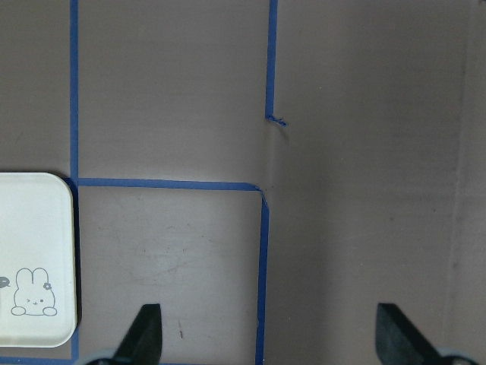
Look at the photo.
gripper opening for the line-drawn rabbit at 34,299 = 1.9 inches
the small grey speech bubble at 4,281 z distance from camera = 17.6 inches
